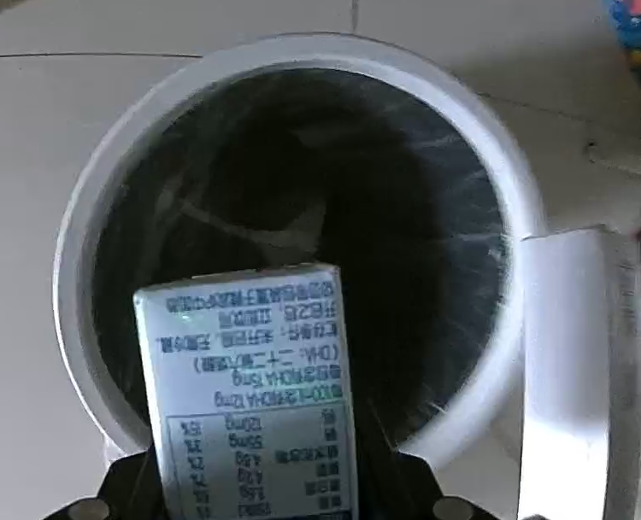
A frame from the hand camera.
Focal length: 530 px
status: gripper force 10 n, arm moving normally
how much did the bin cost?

can't tell from the photo

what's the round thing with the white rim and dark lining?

a trash bin with a bag in it

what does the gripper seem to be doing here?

dropping a small printed box in the bin

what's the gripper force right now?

10 n

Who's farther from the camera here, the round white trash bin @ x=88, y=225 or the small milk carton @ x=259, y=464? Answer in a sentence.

The round white trash bin is further.

